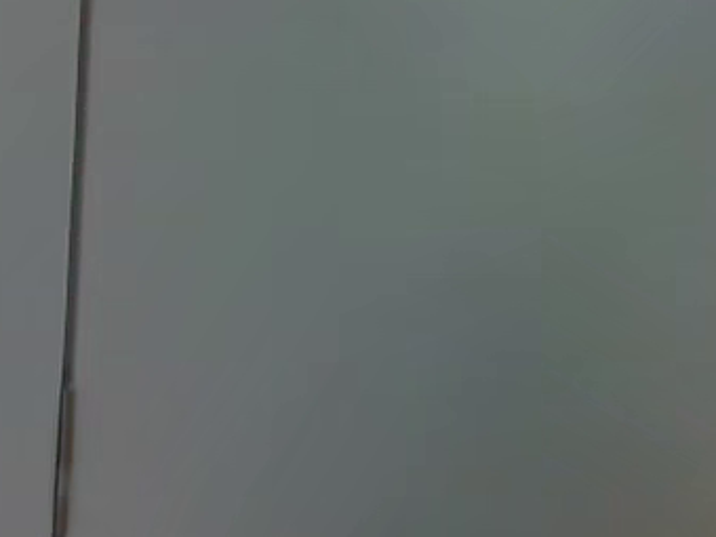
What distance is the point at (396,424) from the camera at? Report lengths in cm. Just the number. 44
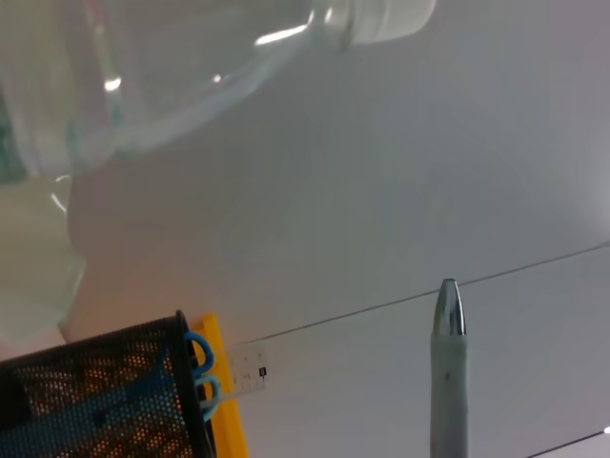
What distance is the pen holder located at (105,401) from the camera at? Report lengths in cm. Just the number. 28
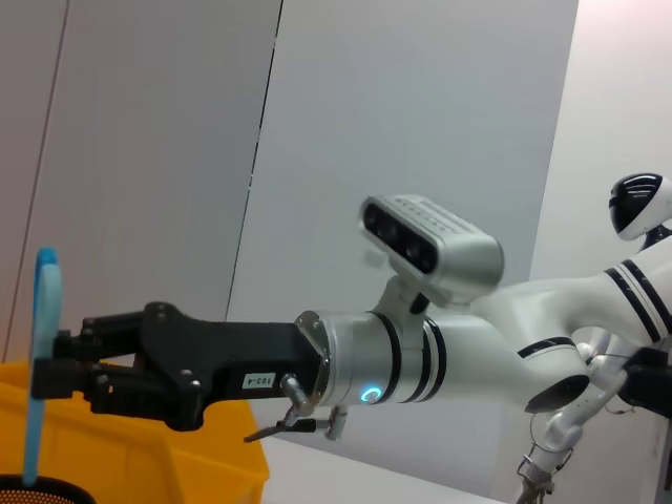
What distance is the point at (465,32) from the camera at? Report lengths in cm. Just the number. 86
